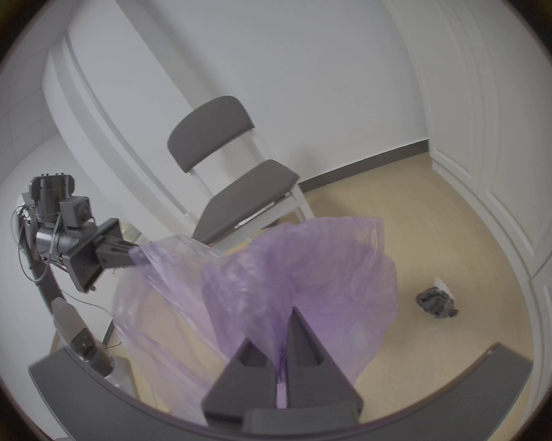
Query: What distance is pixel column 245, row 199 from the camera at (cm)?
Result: ~46.3 centimeters
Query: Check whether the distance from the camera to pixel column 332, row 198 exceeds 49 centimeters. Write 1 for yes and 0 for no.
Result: 1
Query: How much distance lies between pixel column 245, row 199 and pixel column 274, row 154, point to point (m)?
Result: ~0.692 meters
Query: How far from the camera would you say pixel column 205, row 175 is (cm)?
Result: ~91.0 centimeters
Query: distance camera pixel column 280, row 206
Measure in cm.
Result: ~44.8 centimeters
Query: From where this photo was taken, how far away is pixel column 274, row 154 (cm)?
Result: ~103.2 centimeters
